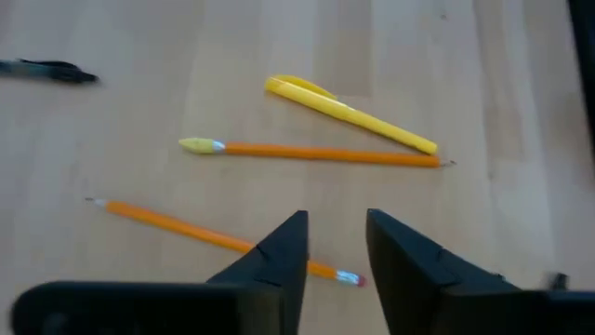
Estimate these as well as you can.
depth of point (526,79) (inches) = 10.8
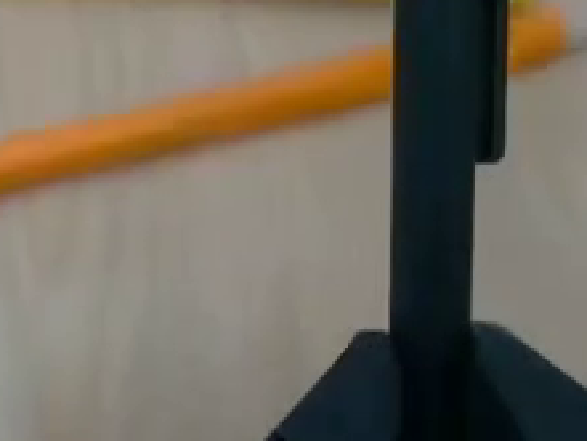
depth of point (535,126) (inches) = 5.9
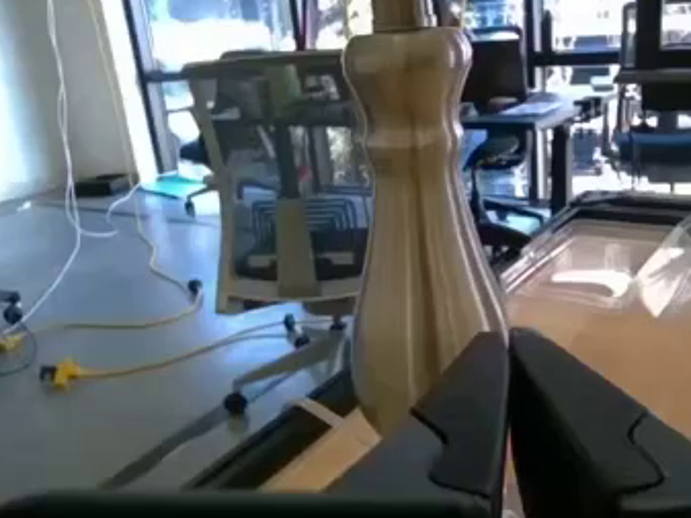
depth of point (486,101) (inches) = 106.6
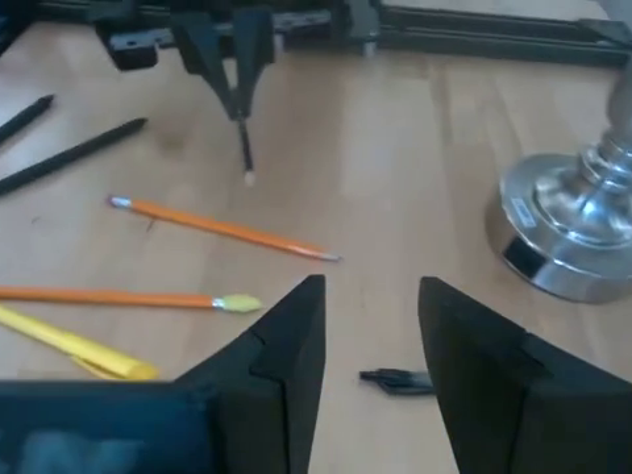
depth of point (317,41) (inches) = 19.7
